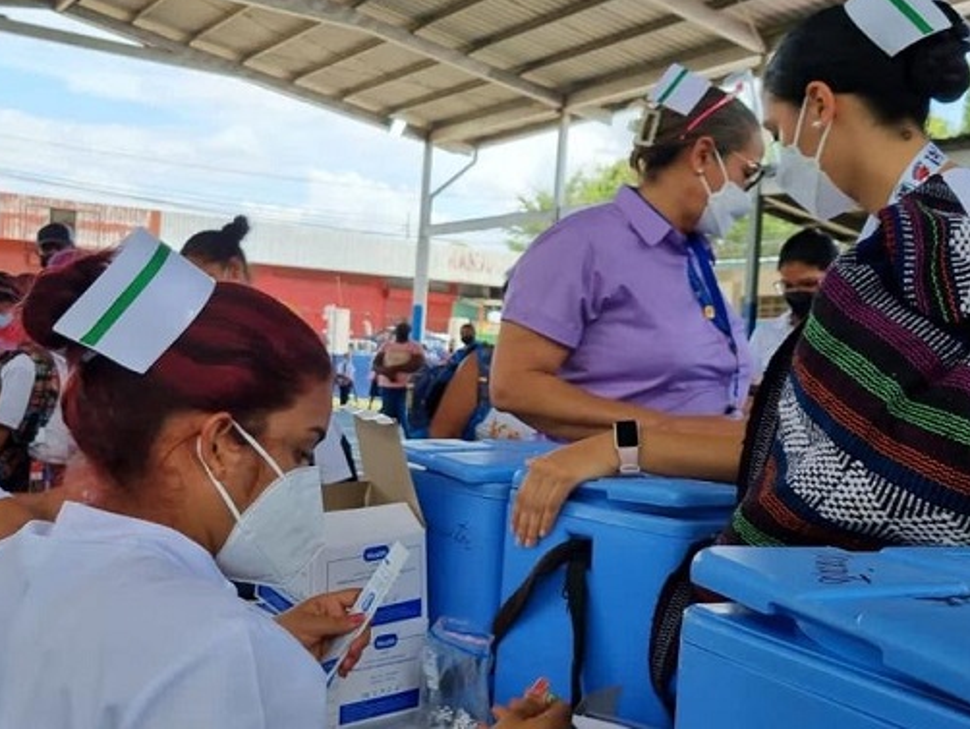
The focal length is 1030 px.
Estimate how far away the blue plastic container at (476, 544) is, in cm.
131.2
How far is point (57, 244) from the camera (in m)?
3.728
